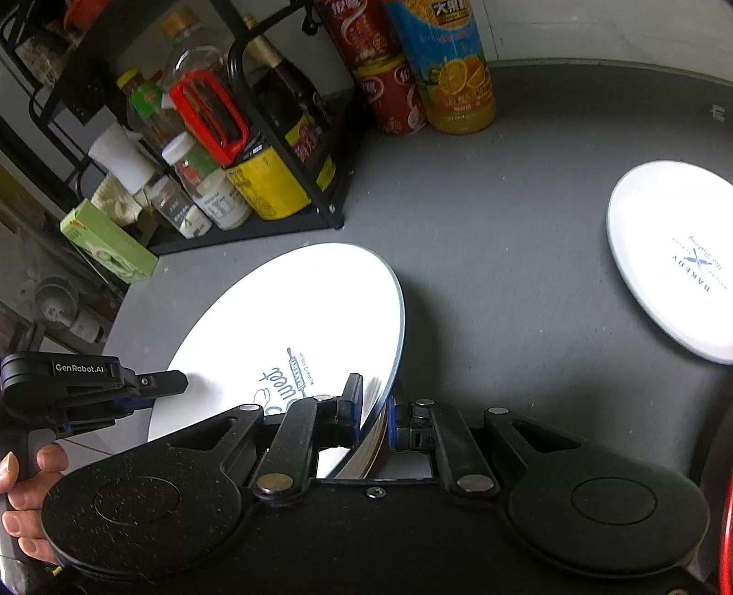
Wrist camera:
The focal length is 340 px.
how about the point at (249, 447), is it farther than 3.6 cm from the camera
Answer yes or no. yes
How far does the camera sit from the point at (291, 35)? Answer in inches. around 11.8 in
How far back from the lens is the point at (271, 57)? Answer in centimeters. around 26.6 cm
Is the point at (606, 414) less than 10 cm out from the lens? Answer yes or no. no
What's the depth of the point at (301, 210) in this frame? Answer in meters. around 0.313 m
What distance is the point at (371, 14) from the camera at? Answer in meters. around 0.241 m
